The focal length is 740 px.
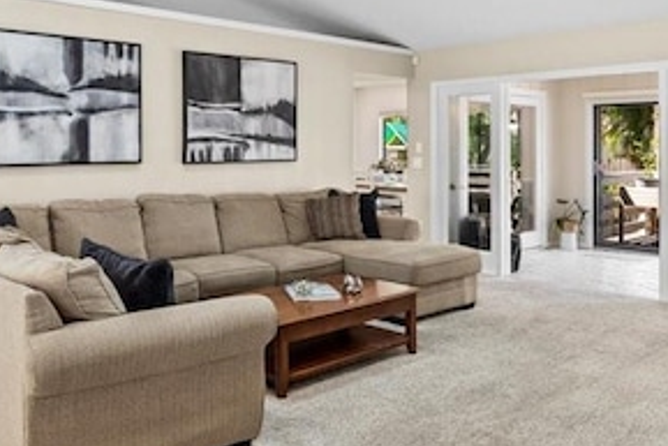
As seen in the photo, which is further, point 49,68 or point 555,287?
point 555,287

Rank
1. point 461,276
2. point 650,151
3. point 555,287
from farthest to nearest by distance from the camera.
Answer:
point 650,151 → point 555,287 → point 461,276

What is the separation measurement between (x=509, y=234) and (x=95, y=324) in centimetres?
565

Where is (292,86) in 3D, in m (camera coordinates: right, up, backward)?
(-0.38, 1.24, -6.56)

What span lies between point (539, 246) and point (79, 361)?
7.81 meters

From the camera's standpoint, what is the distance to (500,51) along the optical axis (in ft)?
23.2

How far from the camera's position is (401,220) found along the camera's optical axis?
20.8 feet

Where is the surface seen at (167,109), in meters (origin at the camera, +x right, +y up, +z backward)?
(-1.31, 0.90, -5.69)

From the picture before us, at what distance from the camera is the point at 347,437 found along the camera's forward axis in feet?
10.8

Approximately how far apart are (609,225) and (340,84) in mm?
4415

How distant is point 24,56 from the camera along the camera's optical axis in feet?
15.7

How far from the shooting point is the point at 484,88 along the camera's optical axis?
731cm

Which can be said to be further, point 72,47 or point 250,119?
point 250,119

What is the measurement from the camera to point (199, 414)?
2909 mm

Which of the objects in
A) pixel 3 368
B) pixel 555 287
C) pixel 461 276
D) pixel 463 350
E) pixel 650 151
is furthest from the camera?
pixel 650 151

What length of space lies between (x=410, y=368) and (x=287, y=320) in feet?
2.77

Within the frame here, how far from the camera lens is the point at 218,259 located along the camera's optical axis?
5281mm

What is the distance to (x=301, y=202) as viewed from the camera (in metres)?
6.37

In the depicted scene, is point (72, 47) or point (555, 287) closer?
point (72, 47)

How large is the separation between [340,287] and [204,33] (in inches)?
99.8

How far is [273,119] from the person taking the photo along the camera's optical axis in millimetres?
6449

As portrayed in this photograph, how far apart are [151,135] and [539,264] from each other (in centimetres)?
463

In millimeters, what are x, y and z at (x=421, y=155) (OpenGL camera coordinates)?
(924, 733, -7834)
